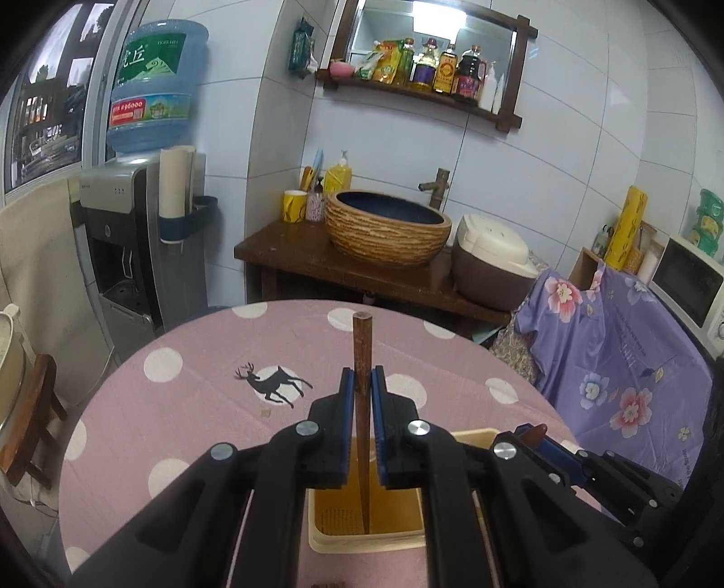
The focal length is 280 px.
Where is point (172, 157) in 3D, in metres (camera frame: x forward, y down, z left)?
(0.440, -0.326, 0.423)

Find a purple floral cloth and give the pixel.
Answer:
(610, 343)

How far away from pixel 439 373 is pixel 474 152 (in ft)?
2.863

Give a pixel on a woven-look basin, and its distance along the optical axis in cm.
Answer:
[388,230], 66.3 cm

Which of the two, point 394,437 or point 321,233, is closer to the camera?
point 394,437

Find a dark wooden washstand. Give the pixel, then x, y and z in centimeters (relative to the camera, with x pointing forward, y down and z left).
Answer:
(289, 246), at (76.9, -16.6, 21.1)

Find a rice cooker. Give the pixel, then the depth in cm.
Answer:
(489, 262), 60.3 cm

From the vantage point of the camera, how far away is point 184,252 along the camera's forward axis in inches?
27.75

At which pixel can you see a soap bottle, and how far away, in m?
(337,177), 0.950 m

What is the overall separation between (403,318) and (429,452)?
0.509 meters

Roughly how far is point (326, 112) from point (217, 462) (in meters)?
1.145

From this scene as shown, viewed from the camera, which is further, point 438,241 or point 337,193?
point 337,193

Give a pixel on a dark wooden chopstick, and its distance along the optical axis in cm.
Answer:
[363,343], 11.9 cm

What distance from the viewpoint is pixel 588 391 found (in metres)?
0.687

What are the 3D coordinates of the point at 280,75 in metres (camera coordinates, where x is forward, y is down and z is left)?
(0.582, -0.675, 0.245)

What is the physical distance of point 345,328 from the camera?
0.508m

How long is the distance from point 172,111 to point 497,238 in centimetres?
88.2

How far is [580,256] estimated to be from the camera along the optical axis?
98.5cm

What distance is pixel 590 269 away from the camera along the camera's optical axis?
0.915m

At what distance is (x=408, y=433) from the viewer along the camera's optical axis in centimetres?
7.7

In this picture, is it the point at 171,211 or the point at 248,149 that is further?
the point at 248,149

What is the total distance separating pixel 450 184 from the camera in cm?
96.8

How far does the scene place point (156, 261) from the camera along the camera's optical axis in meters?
0.587
